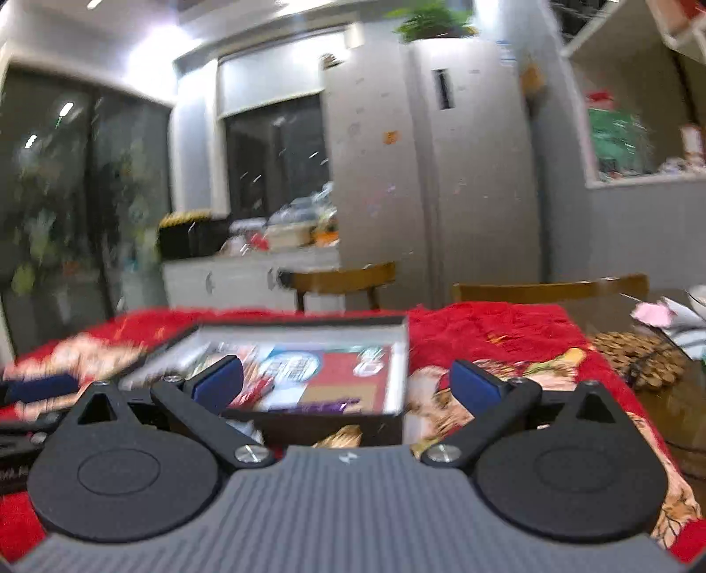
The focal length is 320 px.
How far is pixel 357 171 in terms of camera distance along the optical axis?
4.536 feet

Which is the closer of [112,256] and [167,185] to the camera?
[112,256]

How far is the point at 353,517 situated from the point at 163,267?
243.6 cm

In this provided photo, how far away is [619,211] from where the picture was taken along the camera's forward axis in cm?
75.1

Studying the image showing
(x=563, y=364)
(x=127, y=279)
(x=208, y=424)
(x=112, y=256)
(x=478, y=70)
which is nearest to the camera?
(x=208, y=424)

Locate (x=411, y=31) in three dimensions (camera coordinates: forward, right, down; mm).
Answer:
(1345, 326, -1309)

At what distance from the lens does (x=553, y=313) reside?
43.4cm

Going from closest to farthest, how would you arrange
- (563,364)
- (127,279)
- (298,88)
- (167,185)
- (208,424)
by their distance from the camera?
(208,424) < (563,364) < (127,279) < (298,88) < (167,185)

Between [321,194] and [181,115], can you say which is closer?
[321,194]

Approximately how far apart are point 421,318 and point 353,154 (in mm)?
1067

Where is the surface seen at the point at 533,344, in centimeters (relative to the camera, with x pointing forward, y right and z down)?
(34.5, 22.0, 7.7)

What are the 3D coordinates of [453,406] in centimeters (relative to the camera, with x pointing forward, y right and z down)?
(26.7, 9.2, 11.2)

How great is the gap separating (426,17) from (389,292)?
1.413 m

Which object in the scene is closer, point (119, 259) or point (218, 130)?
point (119, 259)

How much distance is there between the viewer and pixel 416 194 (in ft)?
4.453

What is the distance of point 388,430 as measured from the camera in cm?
21.1

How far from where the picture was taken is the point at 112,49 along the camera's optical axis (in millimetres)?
1390

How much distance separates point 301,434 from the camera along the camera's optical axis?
22.4cm

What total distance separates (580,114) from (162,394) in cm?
134.0

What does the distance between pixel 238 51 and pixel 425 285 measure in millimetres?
2356

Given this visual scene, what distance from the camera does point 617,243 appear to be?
2.577 feet

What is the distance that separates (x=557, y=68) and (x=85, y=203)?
100.85 inches

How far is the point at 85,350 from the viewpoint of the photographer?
0.478 meters
